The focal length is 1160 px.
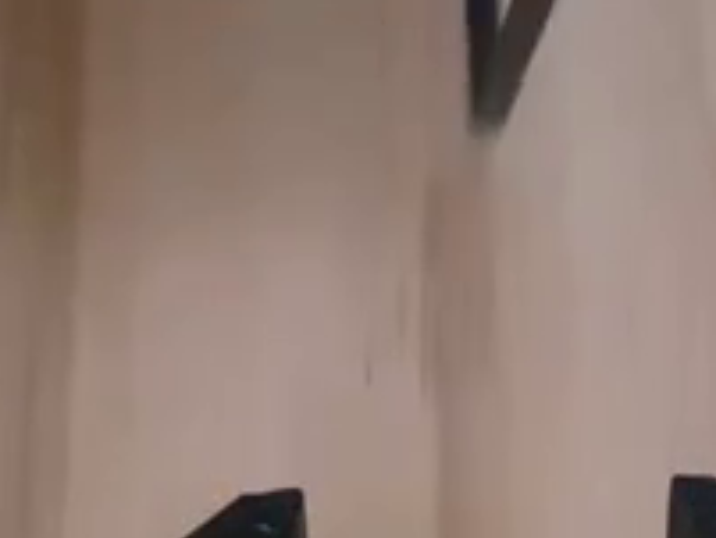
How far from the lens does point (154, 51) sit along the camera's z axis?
376mm

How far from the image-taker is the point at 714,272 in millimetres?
364

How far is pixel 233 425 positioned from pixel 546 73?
151mm

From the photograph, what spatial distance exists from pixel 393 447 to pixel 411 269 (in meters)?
0.056

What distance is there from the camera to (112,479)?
0.350 meters

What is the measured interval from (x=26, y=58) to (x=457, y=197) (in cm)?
14.4

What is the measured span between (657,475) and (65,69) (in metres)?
0.226

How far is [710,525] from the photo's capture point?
94mm

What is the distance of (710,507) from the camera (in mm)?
96

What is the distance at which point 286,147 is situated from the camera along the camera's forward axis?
370 mm

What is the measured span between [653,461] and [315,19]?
0.177m

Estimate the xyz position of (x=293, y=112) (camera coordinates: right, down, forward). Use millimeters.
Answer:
(-20, -50, 373)

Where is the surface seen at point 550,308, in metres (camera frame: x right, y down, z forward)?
(0.061, 0.013, 0.361)

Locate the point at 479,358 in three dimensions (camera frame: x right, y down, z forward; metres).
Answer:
(0.038, 0.028, 0.358)

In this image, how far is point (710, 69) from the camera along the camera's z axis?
37.7cm

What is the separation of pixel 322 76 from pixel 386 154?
3.3cm

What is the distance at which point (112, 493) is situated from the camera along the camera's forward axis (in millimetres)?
349

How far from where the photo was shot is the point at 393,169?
370 millimetres
